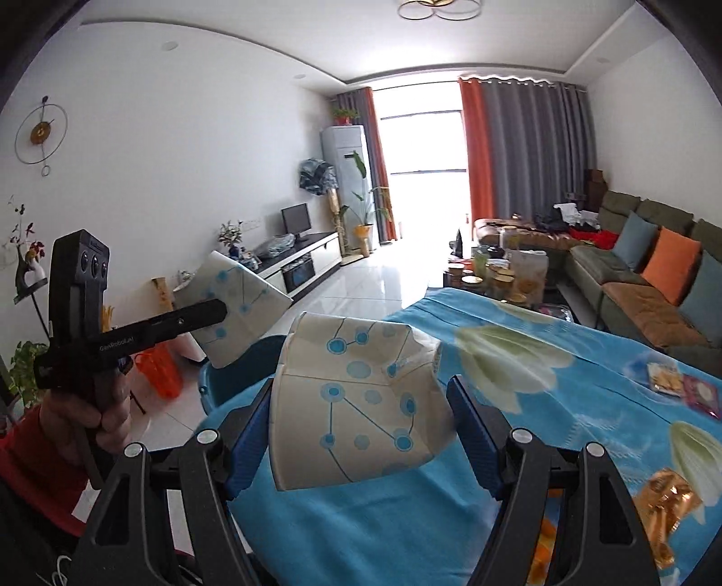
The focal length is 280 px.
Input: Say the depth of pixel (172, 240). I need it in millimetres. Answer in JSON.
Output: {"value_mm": 1581}
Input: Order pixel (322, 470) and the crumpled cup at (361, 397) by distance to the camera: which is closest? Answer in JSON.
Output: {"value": "pixel (322, 470)"}
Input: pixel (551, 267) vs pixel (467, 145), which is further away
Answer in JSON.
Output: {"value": "pixel (467, 145)"}
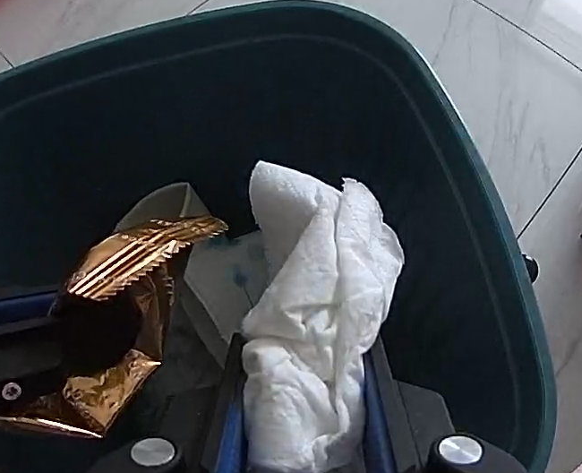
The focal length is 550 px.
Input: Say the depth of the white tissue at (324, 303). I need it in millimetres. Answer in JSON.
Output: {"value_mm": 104}
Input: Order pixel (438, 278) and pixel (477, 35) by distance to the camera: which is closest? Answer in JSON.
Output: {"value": "pixel (438, 278)"}
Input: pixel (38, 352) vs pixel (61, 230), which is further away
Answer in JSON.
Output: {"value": "pixel (61, 230)"}
